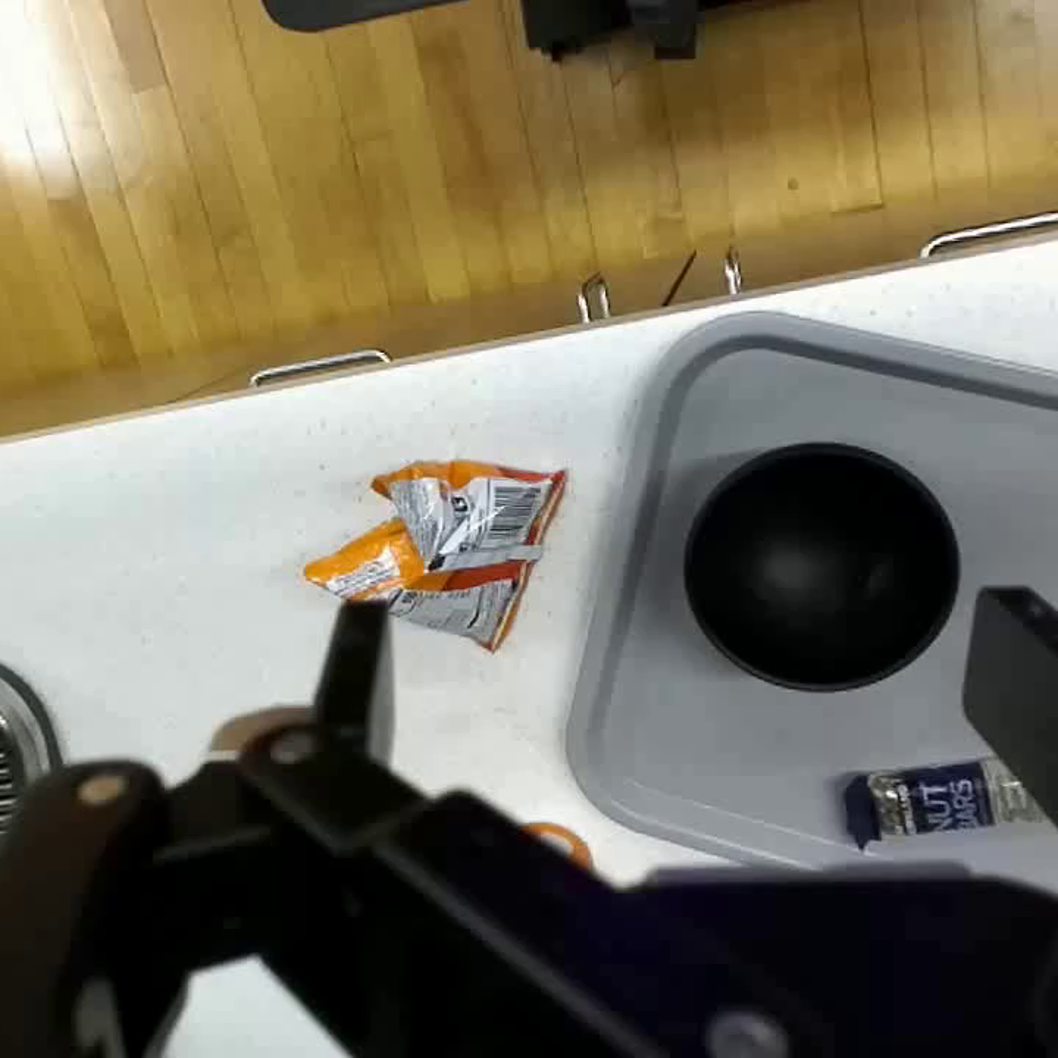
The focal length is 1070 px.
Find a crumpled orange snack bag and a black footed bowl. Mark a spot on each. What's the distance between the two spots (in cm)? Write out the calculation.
Crumpled orange snack bag: at (448, 542), depth ≈ 55.2 cm
Black footed bowl: at (822, 565), depth ≈ 54.7 cm
Difference in the image plane ≈ 19.1 cm
Depth difference = 55.2 − 54.7 = 0.5 cm
Distance = √(difference in the image plane² + depth difference²) = √(19.1² + 0.5²) = 19.1 cm
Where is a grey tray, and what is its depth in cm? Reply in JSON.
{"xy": [625, 661], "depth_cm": 60.5}
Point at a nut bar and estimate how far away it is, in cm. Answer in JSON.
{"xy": [933, 798], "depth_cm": 56.6}
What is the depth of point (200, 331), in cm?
157.5
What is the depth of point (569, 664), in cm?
61.7
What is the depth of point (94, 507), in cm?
66.3
